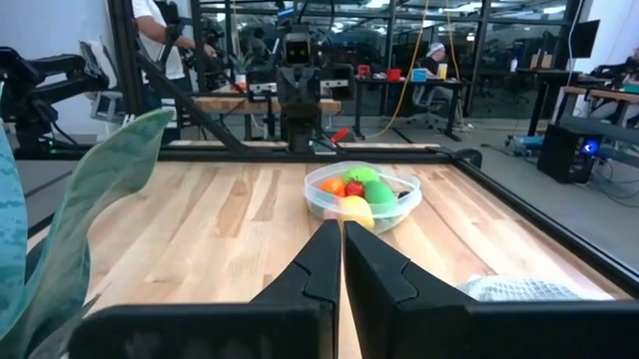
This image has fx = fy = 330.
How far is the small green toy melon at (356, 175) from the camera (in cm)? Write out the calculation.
Actual size ≈ 6.0 cm
Edges: (342, 175), (378, 175)
Size in the image = 378 − 342 = 36 px
Depth = focal length × actual size / size in the image = 330 × 6.0 / 36 = 55.0 cm
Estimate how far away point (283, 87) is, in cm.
54.3
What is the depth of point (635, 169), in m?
2.880
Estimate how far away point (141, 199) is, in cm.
54.4
